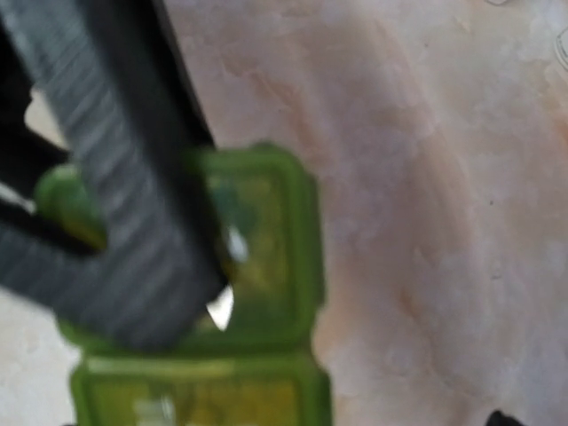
Of point (298, 313) and point (531, 87), is the latter farther from the camera? True or false?
true
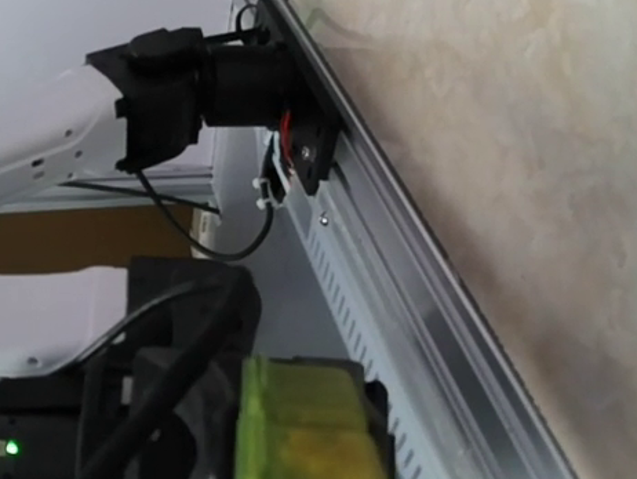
Of point (543, 297) and point (0, 94), is the latter farther from the camera? True or false?
true
